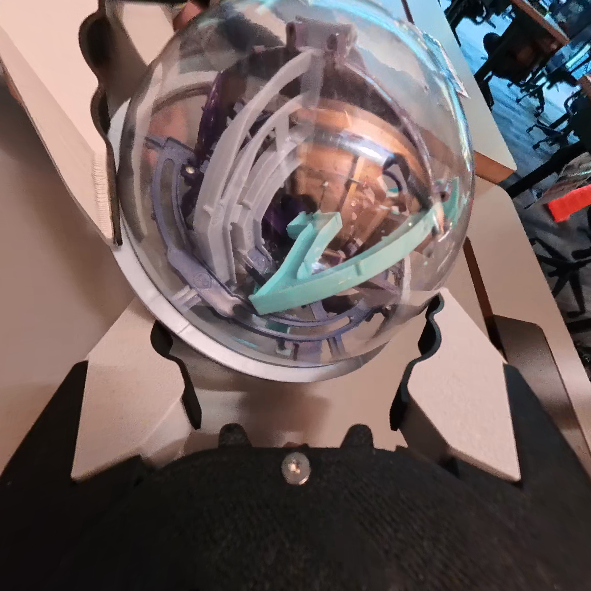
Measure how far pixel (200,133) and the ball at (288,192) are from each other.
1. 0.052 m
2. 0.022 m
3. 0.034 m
3
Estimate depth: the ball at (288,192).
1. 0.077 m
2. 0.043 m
1
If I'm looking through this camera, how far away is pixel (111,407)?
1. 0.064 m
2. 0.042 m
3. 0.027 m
1
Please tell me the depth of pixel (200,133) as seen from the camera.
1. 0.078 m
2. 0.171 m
1
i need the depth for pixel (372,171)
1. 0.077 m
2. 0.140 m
1
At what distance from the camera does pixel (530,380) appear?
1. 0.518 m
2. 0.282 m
2
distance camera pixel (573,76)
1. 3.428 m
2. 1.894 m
1
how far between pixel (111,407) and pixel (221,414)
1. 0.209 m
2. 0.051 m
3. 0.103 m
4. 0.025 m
3
